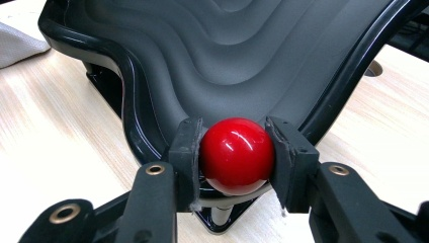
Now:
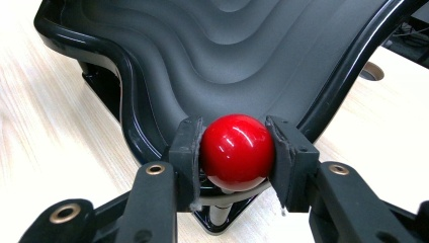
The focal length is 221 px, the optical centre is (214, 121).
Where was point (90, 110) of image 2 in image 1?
[94, 110]
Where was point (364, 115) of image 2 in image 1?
[365, 112]
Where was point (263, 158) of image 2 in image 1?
moved
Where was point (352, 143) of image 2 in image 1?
[354, 140]
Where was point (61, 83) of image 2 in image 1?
[63, 82]
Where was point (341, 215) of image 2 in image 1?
on the gripper
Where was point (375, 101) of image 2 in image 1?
[376, 98]
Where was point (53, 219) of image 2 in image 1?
on the gripper
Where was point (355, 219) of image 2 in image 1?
on the gripper
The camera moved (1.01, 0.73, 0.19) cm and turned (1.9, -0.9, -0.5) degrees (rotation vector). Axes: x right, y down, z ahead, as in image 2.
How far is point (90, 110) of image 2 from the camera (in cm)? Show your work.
Same point in image 1: (94, 110)
Lens distortion: small
Without the rotation = (94, 110) rotated by (-1.9, 0.9, 0.5) degrees = (99, 116)
Shift in x = 99 - 90 = 9 px, too small to triangulate
Depth by eye ≈ 27.5 cm
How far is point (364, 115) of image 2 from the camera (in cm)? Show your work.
Same point in image 1: (365, 112)
Lens distortion: small
Without the rotation = (365, 112) rotated by (-1.9, 0.9, 0.5) degrees = (370, 121)
Shift in x = 370 - 364 = 6 px, too small to triangulate
Depth by eye ≈ 29.3 cm
